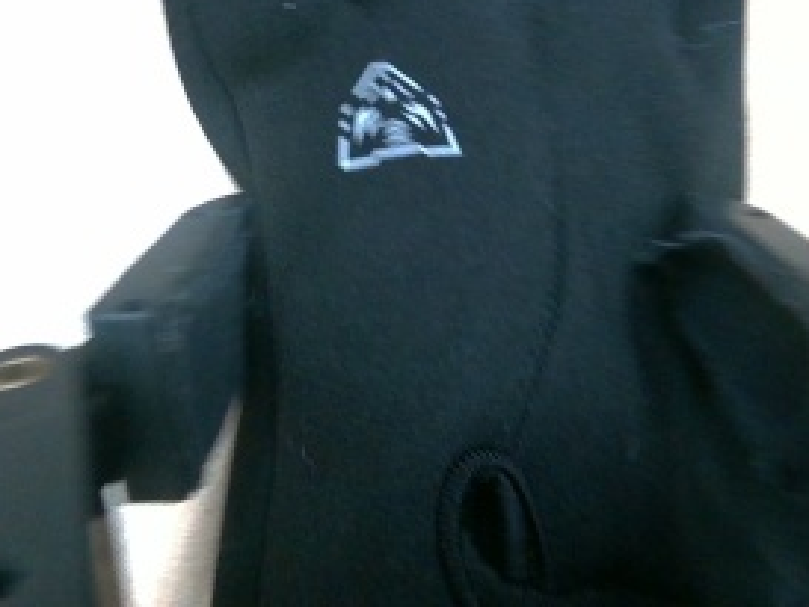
- What is the distance between the camera and the small white triangular logo @ (392, 122) in m? Digits only.
= 0.111
- Would you mind estimating how wide the small white triangular logo @ (392, 122) is in m? Digits only.
= 0.018
